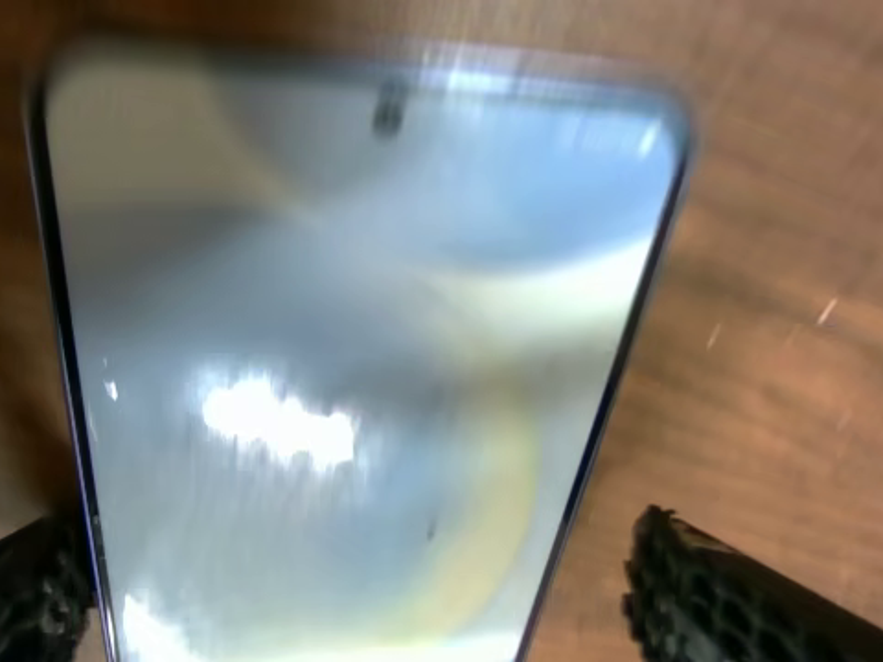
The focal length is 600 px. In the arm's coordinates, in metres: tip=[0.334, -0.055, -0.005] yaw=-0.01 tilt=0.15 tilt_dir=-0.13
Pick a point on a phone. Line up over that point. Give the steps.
Phone: at (355, 236)
Spot straight below the gripper: (359, 530)
Offset right in the image ~ 0.000 m
Offset up in the image ~ 0.050 m
Image right, in the arm's axes = (cos(yaw), sin(yaw)) = (cos(-0.01), sin(-0.01)) = (1.000, -0.010)
Image up, in the arm's axes = (-sin(yaw), cos(yaw)) = (0.010, 1.000)
Move = offset right * image right + offset up * image up = 0.000 * (1.000, -0.010) + 0.050 * (0.010, 1.000) = (0.001, 0.050) m
Target = tip + move = (0.334, -0.055) + (0.001, 0.050) = (0.335, -0.005) m
Distance to move = sqrt(0.001**2 + 0.050**2) = 0.050 m
Lined up to begin with (within 0.02 m)? 0.050 >= 0.02, so no
